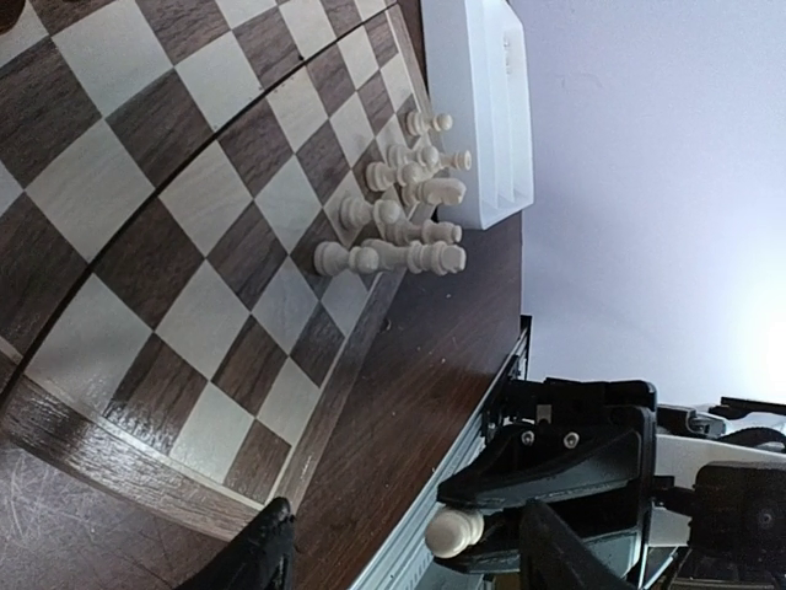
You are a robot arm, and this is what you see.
Query: How far apart sideways are the gripper tips and the pawn near column 334, row 258, and in what direction?
Result: Left by 1.3 in
Query: How far is the pawn near column 334, row 258 in front of your fingers, counting only the gripper's forward direction?
Result: About 4.2 in
